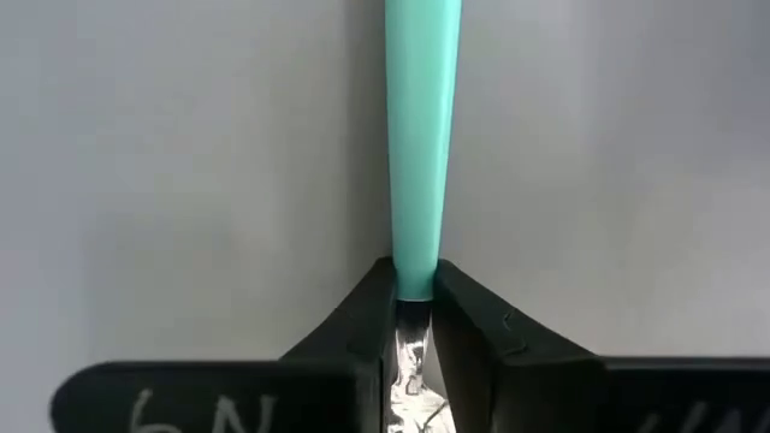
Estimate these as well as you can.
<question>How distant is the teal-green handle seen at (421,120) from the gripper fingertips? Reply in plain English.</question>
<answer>Measured from the fingertips, the teal-green handle seen at (421,120) is 46 mm away.</answer>
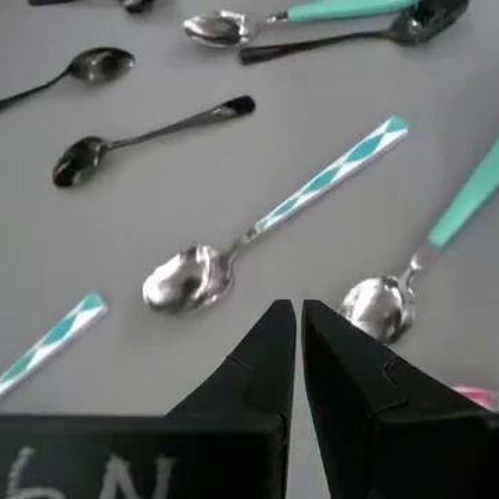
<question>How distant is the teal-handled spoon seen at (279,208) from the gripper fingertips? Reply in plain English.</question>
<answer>Measured from the fingertips, the teal-handled spoon seen at (279,208) is 188 mm away.</answer>
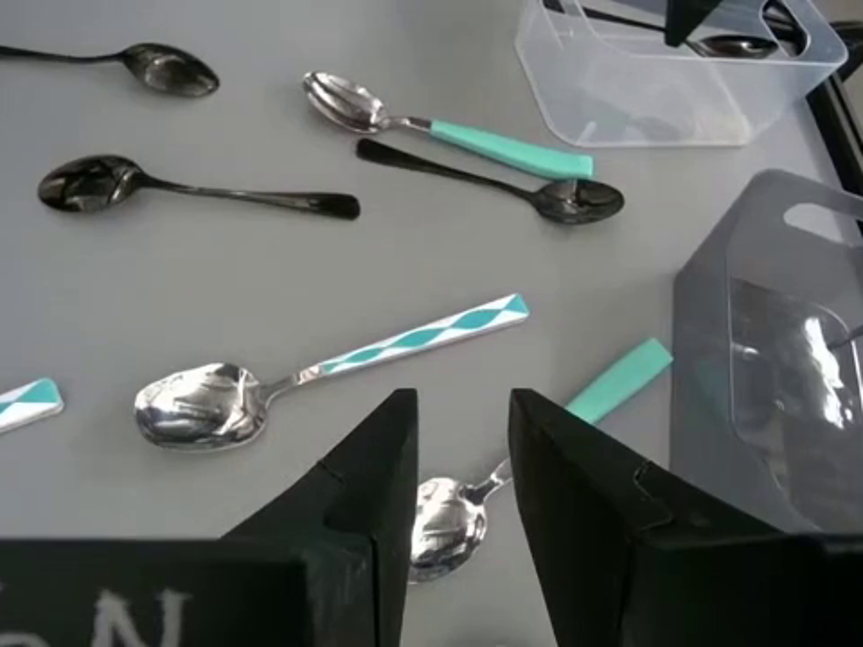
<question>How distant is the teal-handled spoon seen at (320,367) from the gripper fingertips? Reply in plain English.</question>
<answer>Measured from the fingertips, the teal-handled spoon seen at (320,367) is 187 mm away.</answer>
